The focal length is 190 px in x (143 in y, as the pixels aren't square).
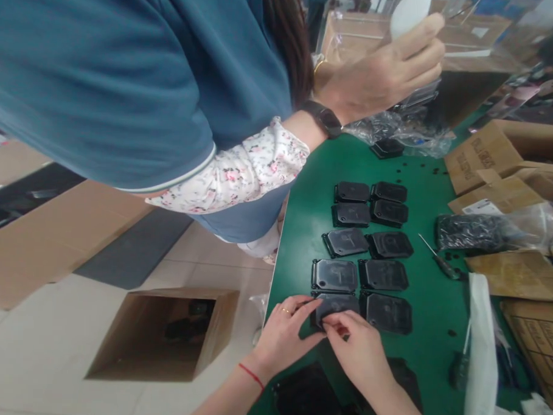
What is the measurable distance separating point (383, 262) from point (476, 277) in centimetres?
21.4

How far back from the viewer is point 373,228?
1.645 feet

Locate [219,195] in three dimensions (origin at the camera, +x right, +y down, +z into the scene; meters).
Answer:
(-0.058, -0.017, 0.205)

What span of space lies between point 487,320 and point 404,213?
1.062ft

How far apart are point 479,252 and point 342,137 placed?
0.624 m

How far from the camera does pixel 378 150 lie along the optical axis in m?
0.662

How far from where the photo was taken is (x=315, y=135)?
0.739 ft

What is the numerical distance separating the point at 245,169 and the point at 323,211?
37.6cm

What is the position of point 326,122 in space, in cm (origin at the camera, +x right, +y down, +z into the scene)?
(5.8, -12.9, 21.6)

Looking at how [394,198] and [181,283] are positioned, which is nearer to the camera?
[394,198]

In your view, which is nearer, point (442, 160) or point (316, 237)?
point (316, 237)

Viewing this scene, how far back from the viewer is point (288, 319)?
0.339 metres

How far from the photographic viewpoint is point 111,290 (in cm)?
98.9

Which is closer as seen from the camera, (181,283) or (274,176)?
(274,176)

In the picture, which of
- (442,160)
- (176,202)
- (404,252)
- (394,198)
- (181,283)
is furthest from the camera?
(181,283)

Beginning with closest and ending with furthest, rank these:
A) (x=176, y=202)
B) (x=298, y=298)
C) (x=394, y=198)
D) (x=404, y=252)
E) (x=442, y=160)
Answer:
(x=176, y=202) → (x=298, y=298) → (x=404, y=252) → (x=394, y=198) → (x=442, y=160)

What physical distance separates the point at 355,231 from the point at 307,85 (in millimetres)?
396

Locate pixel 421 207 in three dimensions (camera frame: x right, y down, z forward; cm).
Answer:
(44.0, 0.1, 54.6)

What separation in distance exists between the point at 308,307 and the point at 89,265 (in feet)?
4.287

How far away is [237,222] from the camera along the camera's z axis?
44.1 centimetres

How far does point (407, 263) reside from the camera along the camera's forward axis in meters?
0.423

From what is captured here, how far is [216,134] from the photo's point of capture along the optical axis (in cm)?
21.9

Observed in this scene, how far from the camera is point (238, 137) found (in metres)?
0.219
